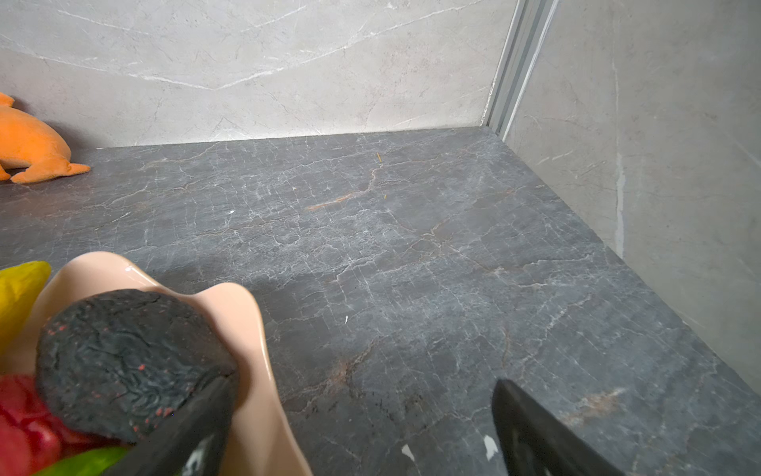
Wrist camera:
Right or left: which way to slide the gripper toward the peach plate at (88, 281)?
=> left
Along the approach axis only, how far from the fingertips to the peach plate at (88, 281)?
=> 6.0 centimetres
